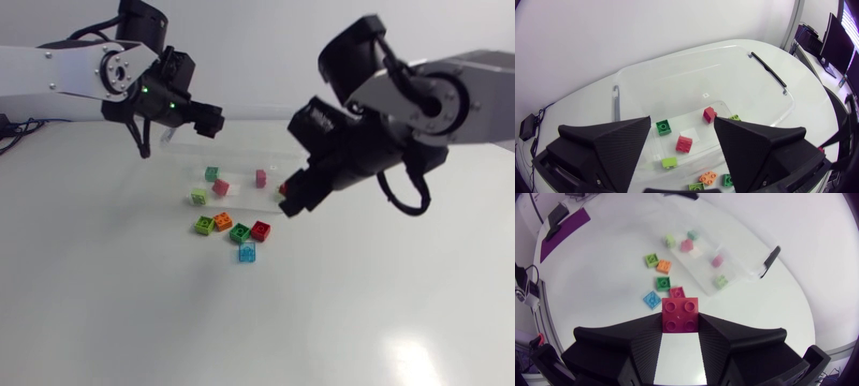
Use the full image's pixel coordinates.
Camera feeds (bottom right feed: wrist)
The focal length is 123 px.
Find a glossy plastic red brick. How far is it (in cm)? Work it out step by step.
Position in the image: (680, 315)
Opposite edges: (680, 297), (680, 333)
Apparent size = 333 - 297 = 36 px
Real size ≈ 3.0 cm
Depth = focal length * real size / apparent size = 123 * 3.0 / 36 = 10.2 cm
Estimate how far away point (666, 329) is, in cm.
9.7
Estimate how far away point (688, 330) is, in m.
0.096
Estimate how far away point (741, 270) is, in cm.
15.4
